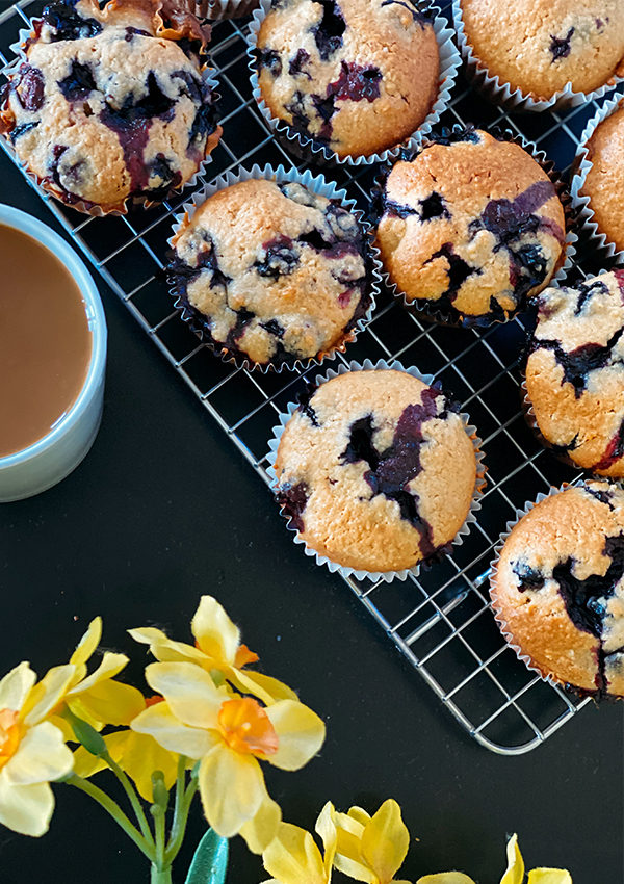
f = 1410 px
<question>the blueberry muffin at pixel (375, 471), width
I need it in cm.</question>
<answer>7 centimeters or so.</answer>
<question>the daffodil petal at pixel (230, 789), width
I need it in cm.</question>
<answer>2 centimeters or so.</answer>
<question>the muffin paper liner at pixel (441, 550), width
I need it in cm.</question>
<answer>8 centimeters or so.</answer>
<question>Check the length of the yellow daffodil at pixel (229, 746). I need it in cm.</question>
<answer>Around 5 centimeters long.</answer>
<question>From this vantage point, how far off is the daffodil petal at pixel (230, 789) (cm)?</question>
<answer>Looks like 36 centimeters.</answer>
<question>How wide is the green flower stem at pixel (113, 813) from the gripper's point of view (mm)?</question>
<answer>About 3 millimeters across.</answer>
